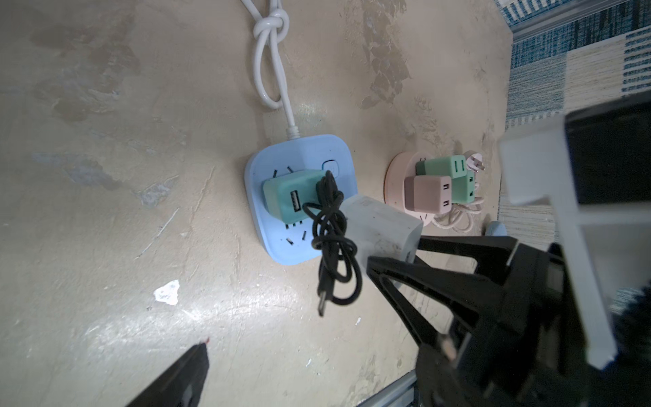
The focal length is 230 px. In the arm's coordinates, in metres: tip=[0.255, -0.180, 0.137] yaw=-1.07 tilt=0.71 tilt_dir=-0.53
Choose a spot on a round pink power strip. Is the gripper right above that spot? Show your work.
Round pink power strip: at (401, 170)
Where the gripper would land: (228, 245)
Gap right in the image ~ 0.229 m
Gap up in the image ~ 0.057 m
Image right, in the arm's axes = (cos(yaw), sin(yaw)) = (cos(-1.07), sin(-1.07)) = (0.480, -0.877)
Image up, in the arm's axes = (-sin(yaw), cos(yaw)) = (0.877, 0.480)
Move = gap right * image right + gap up * image up = 0.229 * (0.480, -0.877) + 0.057 * (0.877, 0.480) = (0.160, -0.173) m
New position = tip + move = (0.255, -0.180) + (0.160, -0.173) = (0.415, -0.353) m
Distance to move = sqrt(0.160**2 + (-0.173)**2) = 0.236 m
Lined up (within 0.02 m)? 0.236 >= 0.02, so no
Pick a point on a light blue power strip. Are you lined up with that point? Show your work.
Light blue power strip: at (322, 151)
Where the gripper would land: (228, 245)
Gap right in the image ~ 0.083 m
Gap up in the image ~ 0.075 m
Image right, in the arm's axes = (cos(yaw), sin(yaw)) = (cos(-1.07), sin(-1.07)) = (0.480, -0.877)
Image up, in the arm's axes = (-sin(yaw), cos(yaw)) = (0.877, 0.480)
Move = gap right * image right + gap up * image up = 0.083 * (0.480, -0.877) + 0.075 * (0.877, 0.480) = (0.106, -0.037) m
New position = tip + move = (0.255, -0.180) + (0.106, -0.037) = (0.361, -0.217) m
Distance to move = sqrt(0.106**2 + (-0.037)**2) = 0.112 m
Lined up (within 0.02 m)? 0.112 >= 0.02, so no
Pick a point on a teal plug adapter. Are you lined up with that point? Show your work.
Teal plug adapter: at (462, 182)
Where the gripper would land: (228, 245)
Gap right in the image ~ 0.302 m
Gap up in the image ~ 0.041 m
Image right, in the arm's axes = (cos(yaw), sin(yaw)) = (cos(-1.07), sin(-1.07)) = (0.480, -0.877)
Image up, in the arm's axes = (-sin(yaw), cos(yaw)) = (0.877, 0.480)
Move = gap right * image right + gap up * image up = 0.302 * (0.480, -0.877) + 0.041 * (0.877, 0.480) = (0.181, -0.245) m
New position = tip + move = (0.255, -0.180) + (0.181, -0.245) = (0.436, -0.425) m
Distance to move = sqrt(0.181**2 + (-0.245)**2) = 0.305 m
Lined up (within 0.02 m)? 0.305 >= 0.02, so no
